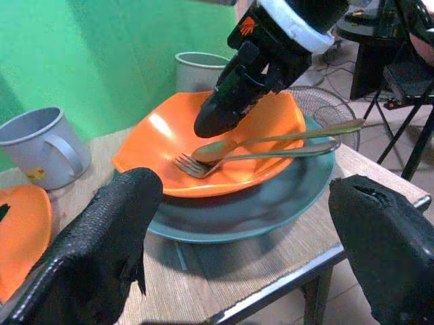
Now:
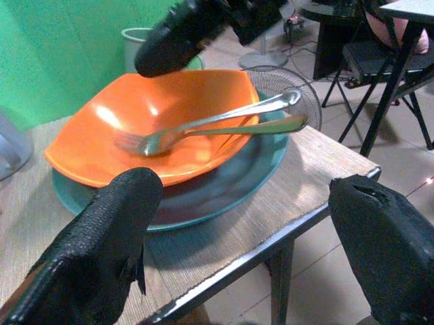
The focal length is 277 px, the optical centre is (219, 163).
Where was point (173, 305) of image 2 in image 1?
[222, 316]
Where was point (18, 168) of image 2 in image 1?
[78, 177]
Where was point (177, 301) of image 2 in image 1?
[225, 312]
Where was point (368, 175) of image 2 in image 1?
[417, 203]
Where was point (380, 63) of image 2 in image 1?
[424, 85]
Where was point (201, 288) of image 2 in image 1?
[248, 302]
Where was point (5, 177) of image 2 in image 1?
[67, 183]
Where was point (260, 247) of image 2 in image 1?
[306, 267]
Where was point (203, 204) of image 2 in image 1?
[251, 221]
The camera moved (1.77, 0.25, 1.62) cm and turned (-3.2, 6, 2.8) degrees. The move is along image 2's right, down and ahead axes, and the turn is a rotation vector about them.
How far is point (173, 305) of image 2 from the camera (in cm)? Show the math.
Match in image 1: (222, 316)
Lens distortion: small
Corrected for the turn = (222, 316) rotated by (3.2, -6, -2.8) degrees = (200, 297)
Shift in x = 200 - 173 = 27 px
Pixels from centre = 200 - 219 = -19 px
Depth = (focal length * move right - pixels from centre * move ahead) / shift = (277 * 1.77 - (-19) * 1.62) / 27 = (490.29 - (-30.78)) / 27 = 521.07 / 27 = 19.3 cm
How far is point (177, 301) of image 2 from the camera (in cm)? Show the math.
Match in image 1: (225, 312)
Lens distortion: small
Corrected for the turn = (225, 312) rotated by (3.2, -6, -2.8) degrees = (203, 293)
Shift in x = 203 - 177 = 26 px
Pixels from centre = 203 - 219 = -16 px
Depth = (focal length * move right - pixels from centre * move ahead) / shift = (277 * 1.77 - (-16) * 1.62) / 26 = (490.29 - (-25.92)) / 26 = 516.21 / 26 = 19.9 cm
